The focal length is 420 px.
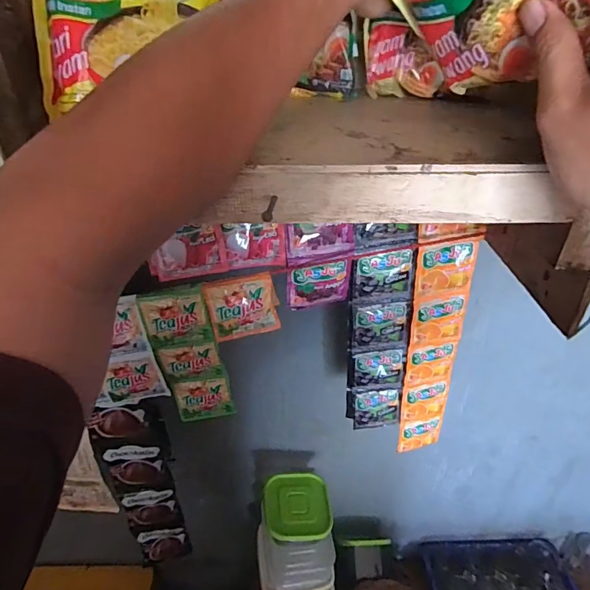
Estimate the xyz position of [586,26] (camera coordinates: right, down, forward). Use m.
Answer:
(0.143, -0.132, 0.207)

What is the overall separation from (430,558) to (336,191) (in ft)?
3.64

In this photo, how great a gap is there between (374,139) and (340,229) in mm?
150

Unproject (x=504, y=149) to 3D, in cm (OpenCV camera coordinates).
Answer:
(13.8, -9.6, 27.8)

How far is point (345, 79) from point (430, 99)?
0.09 metres

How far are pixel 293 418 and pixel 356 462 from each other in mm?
211

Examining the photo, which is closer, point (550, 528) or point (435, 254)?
point (435, 254)

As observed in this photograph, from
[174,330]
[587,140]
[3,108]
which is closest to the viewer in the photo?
[587,140]

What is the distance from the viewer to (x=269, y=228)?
439 mm

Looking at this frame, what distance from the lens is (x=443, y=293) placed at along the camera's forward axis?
52.1 cm

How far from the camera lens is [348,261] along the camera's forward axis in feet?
1.52

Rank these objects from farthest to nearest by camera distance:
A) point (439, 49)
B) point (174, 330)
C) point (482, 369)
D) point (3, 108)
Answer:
point (482, 369) → point (174, 330) → point (439, 49) → point (3, 108)

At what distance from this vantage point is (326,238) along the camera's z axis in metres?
0.44

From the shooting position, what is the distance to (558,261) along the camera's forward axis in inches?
11.81

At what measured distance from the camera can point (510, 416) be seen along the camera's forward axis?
822mm

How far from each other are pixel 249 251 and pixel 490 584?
1.06 metres

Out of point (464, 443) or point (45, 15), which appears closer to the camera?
point (45, 15)

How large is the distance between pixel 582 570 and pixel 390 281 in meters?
1.04

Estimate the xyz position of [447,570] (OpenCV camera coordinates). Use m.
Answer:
(0.371, 0.670, 1.025)

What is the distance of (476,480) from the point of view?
0.92 meters

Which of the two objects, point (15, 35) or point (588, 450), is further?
point (588, 450)

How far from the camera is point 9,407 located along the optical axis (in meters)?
0.17

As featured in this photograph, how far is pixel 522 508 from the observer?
1.00m
